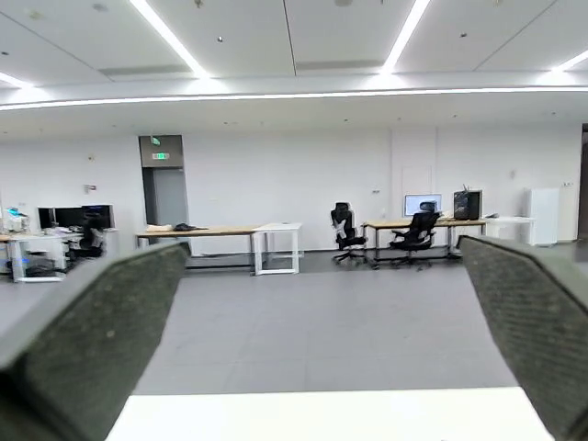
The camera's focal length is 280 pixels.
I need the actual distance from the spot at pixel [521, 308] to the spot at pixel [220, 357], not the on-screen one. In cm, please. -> That's roughly 178.4 centimeters.
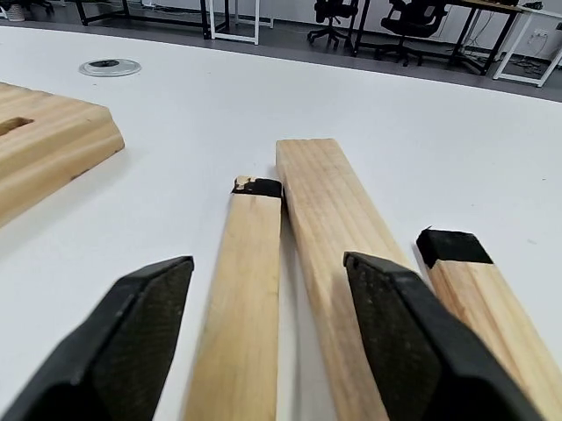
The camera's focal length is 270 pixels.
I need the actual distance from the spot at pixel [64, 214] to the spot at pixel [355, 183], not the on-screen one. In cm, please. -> That's roughly 16.4 centimeters.
